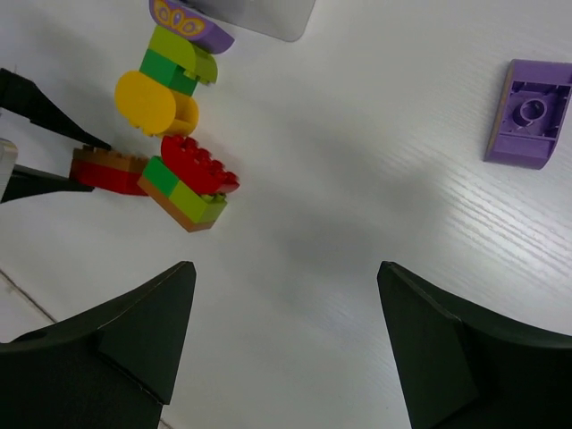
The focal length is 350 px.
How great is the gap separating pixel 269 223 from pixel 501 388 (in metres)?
0.23

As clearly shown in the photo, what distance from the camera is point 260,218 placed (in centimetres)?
28.6

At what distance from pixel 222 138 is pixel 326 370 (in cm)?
20.6

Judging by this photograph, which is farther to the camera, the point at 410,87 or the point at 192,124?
the point at 192,124

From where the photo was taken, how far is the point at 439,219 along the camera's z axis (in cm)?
24.1

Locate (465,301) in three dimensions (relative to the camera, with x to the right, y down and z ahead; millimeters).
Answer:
(49, 23, 98)

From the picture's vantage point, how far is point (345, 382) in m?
0.28

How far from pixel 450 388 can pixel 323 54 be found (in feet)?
0.78

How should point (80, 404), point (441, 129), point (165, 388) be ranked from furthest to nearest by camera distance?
point (441, 129) > point (165, 388) > point (80, 404)

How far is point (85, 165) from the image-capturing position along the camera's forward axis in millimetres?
305

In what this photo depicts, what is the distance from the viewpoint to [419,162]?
24.2cm

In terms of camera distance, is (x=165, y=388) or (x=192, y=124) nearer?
(x=165, y=388)

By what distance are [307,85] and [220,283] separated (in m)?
0.18

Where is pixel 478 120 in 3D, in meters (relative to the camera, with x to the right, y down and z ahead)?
(0.122, -0.064, 0.228)

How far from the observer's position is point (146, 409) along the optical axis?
9.8 centimetres

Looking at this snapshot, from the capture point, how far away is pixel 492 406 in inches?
2.66

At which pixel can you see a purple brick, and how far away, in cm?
(529, 112), 20.4 cm

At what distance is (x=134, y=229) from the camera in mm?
330
